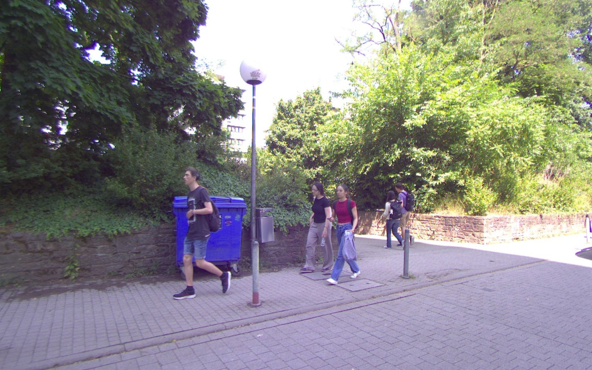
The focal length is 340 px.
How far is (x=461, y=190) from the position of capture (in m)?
12.2

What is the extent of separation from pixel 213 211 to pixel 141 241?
7.14ft

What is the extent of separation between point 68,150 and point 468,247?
9898 millimetres

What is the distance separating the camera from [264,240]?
6.62 meters

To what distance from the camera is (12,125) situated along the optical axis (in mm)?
6122

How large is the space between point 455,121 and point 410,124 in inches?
88.7

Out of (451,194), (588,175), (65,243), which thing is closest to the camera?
(65,243)

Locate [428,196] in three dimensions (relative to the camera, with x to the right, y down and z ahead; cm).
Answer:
(479, 40, 1215)

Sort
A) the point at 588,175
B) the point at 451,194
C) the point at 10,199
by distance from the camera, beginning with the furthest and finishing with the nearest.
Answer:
the point at 588,175 → the point at 451,194 → the point at 10,199

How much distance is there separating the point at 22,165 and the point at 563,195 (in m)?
18.2

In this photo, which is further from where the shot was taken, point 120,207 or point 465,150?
point 465,150

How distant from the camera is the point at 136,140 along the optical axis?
246 inches

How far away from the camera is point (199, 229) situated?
15.2ft

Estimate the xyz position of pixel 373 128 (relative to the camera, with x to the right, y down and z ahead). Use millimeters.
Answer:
(3243, -2290, 14213)

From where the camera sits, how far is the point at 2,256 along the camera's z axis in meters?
5.08

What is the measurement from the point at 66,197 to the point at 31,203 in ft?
1.75

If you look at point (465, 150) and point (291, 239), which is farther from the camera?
point (465, 150)

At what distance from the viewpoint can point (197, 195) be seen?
4678mm

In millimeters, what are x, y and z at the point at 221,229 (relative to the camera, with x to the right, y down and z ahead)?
(-1092, 634, 4899)

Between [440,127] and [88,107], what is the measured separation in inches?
462

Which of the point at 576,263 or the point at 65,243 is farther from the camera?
the point at 576,263

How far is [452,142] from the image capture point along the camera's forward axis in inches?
487

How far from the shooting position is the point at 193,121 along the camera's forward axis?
9775 mm
